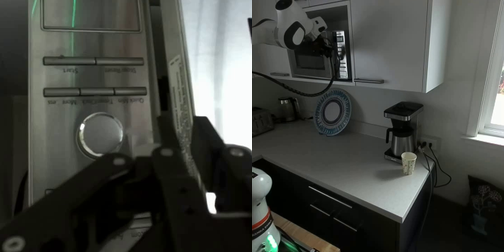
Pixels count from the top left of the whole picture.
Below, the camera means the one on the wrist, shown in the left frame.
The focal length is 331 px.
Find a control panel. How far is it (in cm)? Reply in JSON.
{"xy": [96, 41], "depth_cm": 22.9}
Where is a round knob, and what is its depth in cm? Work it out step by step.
Location: (101, 133)
Opposite edges: (77, 141), (122, 126)
Size in pixels = sqrt((122 - 77)**2 + (141 - 126)**2) = 47 px
Physical size ~ 2.9 cm
Distance = focal length * physical size / size in pixels = 331 * 2.9 / 47 = 20.4 cm
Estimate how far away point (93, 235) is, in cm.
10.5
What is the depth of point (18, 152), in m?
0.53
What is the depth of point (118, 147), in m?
0.20
